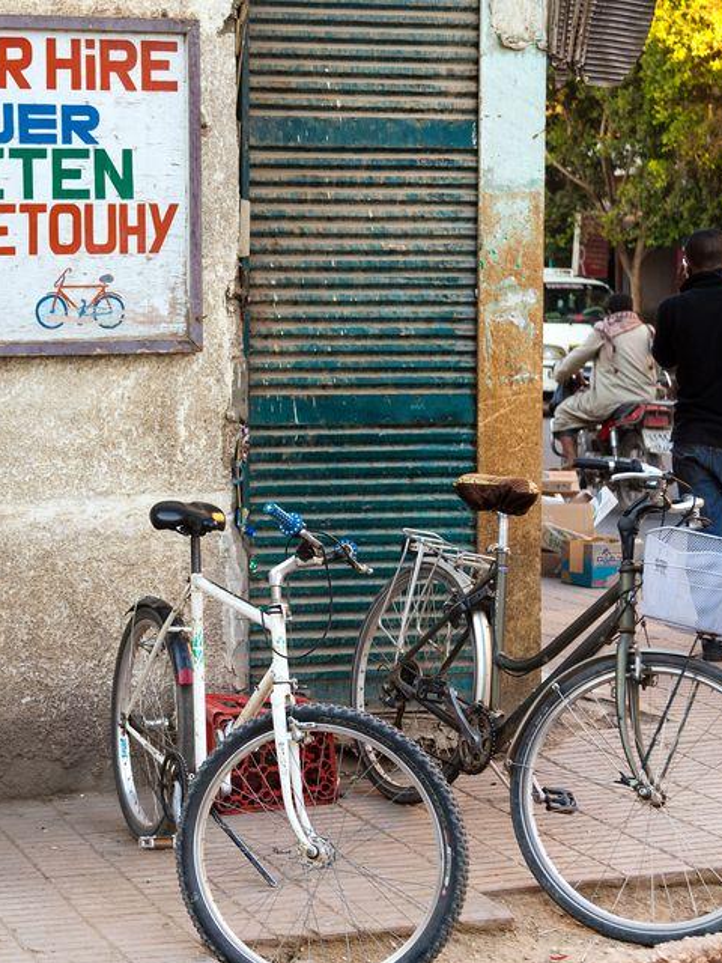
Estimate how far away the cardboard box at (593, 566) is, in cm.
1046.9
